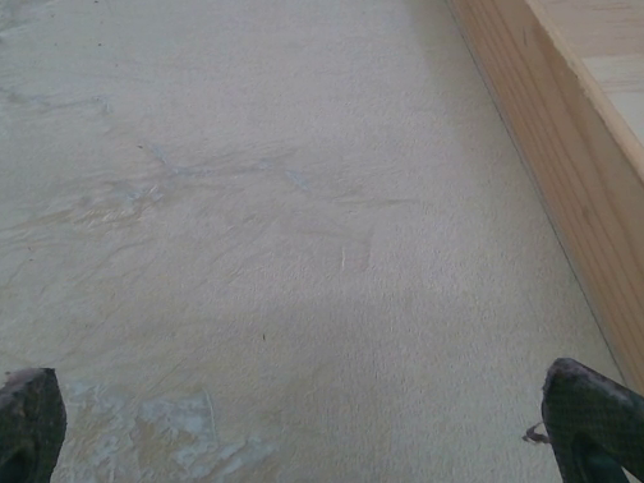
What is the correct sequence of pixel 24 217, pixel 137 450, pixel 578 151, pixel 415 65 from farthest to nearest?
pixel 415 65, pixel 24 217, pixel 578 151, pixel 137 450

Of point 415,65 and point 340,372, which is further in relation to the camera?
point 415,65

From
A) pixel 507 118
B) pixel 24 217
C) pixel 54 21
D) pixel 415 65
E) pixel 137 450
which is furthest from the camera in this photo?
pixel 54 21

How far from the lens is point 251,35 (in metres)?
0.267

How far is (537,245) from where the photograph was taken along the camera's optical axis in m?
0.190

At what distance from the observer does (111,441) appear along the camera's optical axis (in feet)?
0.490

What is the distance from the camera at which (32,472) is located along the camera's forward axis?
0.292 ft

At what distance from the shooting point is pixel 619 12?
0.227m

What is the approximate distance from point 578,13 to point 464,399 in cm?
18.2

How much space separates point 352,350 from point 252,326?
0.035 m

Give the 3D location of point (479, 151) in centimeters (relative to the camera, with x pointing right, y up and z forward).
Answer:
(6.8, 3.9, 21.7)

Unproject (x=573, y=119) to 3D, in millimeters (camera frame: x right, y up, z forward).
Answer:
(85, 42, 171)

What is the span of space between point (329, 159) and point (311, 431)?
0.112 m

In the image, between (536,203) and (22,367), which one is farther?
(536,203)

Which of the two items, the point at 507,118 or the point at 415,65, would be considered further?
the point at 415,65

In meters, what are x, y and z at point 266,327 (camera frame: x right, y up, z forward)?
(-0.019, -0.029, 0.171)

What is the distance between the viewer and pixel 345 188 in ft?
0.674

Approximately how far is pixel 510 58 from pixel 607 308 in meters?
0.110

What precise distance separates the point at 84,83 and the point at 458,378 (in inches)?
8.77

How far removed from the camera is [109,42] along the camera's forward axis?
26.5 cm

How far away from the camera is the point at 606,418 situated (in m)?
0.084

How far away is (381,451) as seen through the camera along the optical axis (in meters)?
0.149

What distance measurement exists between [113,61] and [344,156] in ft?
0.460
